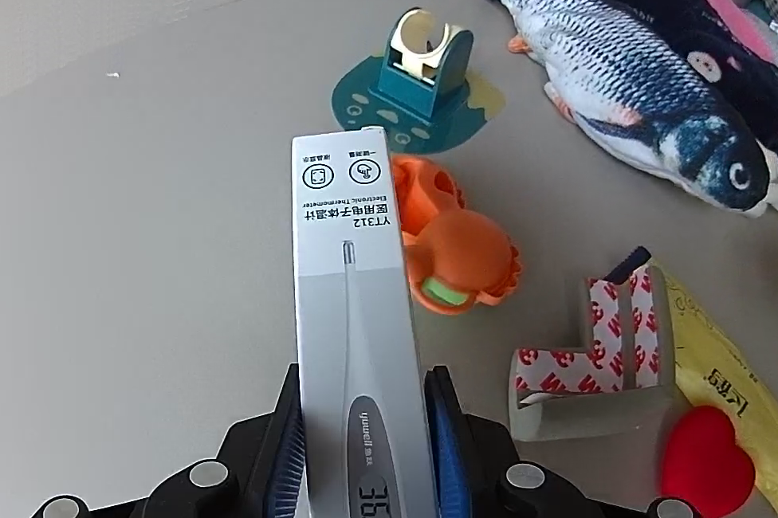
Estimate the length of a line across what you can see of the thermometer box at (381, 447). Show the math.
Actual span ≈ 2.5 cm
Endpoints: (307, 455), (428, 443)
Span in pixels = sqrt((428 - 307)^2 + (455 - 443)^2) = 122 px
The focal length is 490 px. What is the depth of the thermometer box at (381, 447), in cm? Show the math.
Distance = focal length * actual span / span in pixels = 490 * 2.5 / 122 = 10.0 cm
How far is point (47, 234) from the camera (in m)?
0.186
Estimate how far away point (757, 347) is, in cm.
19.8
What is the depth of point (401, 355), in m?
0.105
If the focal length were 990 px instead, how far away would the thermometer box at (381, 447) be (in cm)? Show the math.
Distance = focal length * actual span / span in pixels = 990 * 2.5 / 122 = 20.3 cm
